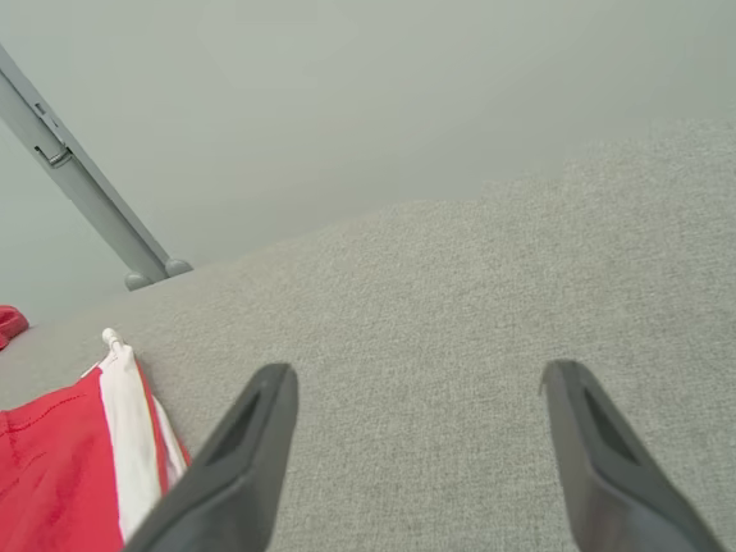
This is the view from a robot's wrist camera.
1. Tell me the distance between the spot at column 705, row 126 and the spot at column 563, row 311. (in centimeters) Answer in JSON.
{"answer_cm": 17.2}
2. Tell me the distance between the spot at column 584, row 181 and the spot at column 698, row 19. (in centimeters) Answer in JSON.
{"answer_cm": 34.0}
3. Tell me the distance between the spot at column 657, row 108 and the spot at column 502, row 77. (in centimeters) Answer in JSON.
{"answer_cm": 16.1}
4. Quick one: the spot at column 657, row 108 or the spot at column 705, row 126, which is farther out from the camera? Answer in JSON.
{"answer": "spot at column 657, row 108"}
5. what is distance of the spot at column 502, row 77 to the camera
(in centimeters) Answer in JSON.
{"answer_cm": 66.7}
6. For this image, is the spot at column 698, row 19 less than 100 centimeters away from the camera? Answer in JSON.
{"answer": true}
